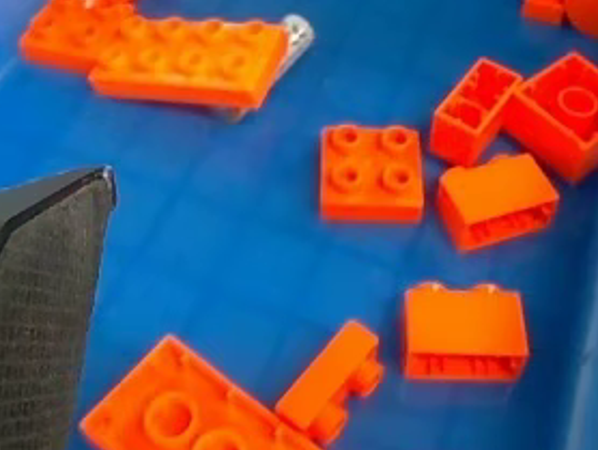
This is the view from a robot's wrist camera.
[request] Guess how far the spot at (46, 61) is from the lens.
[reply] 28.7 centimetres.
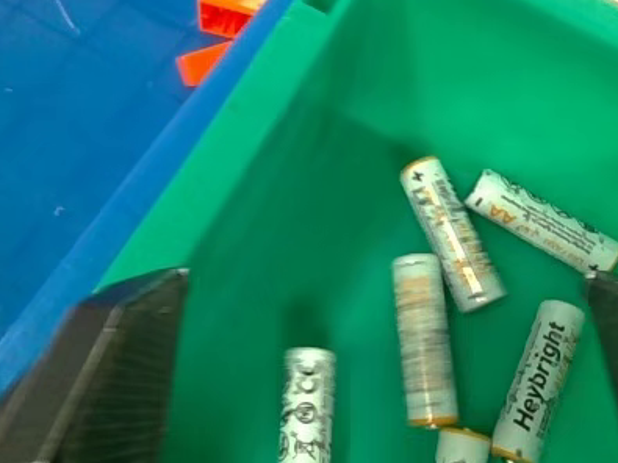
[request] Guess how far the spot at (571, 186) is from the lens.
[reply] 18.5 centimetres.
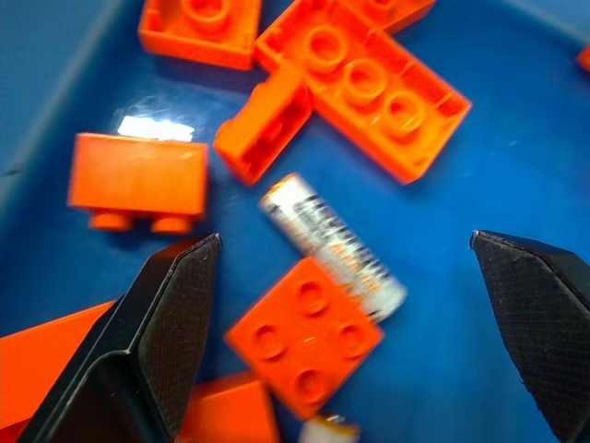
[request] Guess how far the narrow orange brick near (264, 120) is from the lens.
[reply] 9.8 centimetres.
